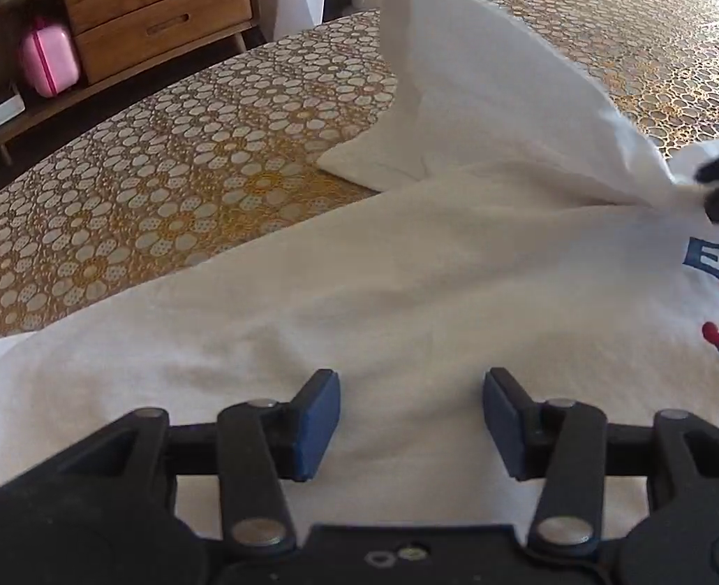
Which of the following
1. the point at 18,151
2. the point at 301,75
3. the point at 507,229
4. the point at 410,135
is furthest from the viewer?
the point at 18,151

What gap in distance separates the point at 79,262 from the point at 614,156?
24.7cm

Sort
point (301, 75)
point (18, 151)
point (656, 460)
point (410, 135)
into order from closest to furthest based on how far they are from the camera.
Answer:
point (656, 460), point (410, 135), point (301, 75), point (18, 151)

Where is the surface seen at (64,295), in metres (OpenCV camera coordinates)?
(-0.138, 0.004, 0.216)

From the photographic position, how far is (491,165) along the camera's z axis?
0.222 metres

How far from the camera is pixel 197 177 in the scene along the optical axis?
0.872 feet

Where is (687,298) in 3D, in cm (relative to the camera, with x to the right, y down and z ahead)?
(12.4, 0.4, 17.1)

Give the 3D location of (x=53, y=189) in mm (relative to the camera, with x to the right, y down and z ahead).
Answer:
(-190, -59, 278)

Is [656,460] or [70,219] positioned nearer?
[656,460]

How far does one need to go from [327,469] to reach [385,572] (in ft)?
0.332

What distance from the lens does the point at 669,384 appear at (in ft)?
0.498

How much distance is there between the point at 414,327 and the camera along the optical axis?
0.182 metres

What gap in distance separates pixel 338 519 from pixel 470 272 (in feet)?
0.342

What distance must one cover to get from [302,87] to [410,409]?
24.1 cm

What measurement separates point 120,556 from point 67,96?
141.3 centimetres

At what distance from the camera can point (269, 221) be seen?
9.29 inches

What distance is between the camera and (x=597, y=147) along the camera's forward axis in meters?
0.191

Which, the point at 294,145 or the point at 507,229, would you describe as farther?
the point at 294,145

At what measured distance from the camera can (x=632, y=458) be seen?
0.087m

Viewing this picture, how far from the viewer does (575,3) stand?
425mm

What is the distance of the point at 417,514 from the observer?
0.457 feet

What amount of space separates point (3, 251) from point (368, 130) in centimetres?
22.0
